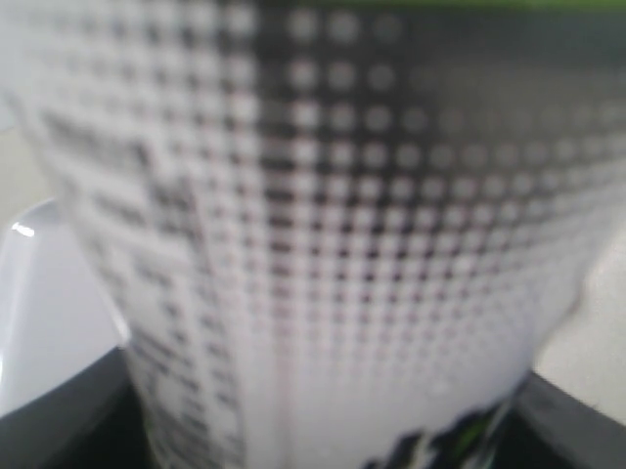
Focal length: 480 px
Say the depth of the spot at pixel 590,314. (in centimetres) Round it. 18
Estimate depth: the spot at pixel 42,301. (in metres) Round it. 0.22
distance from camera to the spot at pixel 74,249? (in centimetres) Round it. 25
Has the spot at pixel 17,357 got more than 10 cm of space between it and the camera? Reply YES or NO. YES.
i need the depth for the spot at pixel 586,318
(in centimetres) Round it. 18
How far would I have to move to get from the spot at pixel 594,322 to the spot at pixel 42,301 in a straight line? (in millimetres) 224
